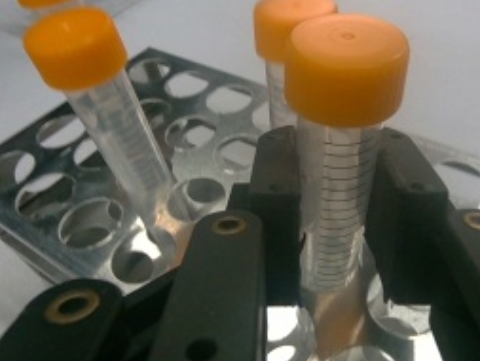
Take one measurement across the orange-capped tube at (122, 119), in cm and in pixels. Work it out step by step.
Actual size ≈ 6.5 cm
Edges: (56, 14), (184, 219)
Size in the image = √((184 − 56)² + (219 − 14)²) = 242 px
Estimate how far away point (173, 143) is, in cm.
15.1
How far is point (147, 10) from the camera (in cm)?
39.4
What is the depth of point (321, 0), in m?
0.101
